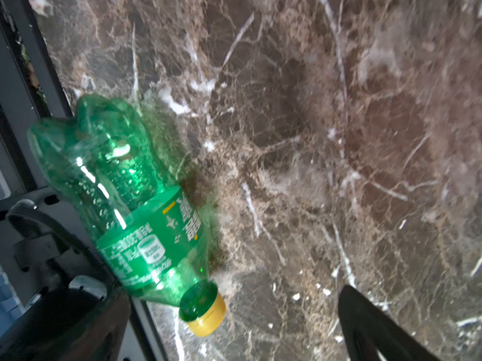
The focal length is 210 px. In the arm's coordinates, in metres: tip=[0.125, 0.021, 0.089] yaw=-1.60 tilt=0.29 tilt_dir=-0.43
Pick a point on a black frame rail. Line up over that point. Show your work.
Black frame rail: pixel (16, 106)
Going straight down, the gripper lands at: (216, 216)
Gap right in the picture ≈ -0.140 m
Gap up in the picture ≈ 0.082 m
Picture right, in the arm's axes = (cos(yaw), sin(yaw)) = (cos(-1.60), sin(-1.60)) = (-0.029, -1.000)
Picture up, in the arm's axes = (-sin(yaw), cos(yaw)) = (1.000, -0.029)
Move = gap right · picture right + gap up · picture up = -0.140 · (-0.029, -1.000) + 0.082 · (1.000, -0.029) = (0.086, 0.138) m
Goal = tip + move = (0.125, 0.021) + (0.086, 0.138) = (0.211, 0.159) m
Length of the move = √(0.086² + 0.138²) = 0.163 m
Lined up before moving (within 0.02 m)? 0.163 ≥ 0.02, so no
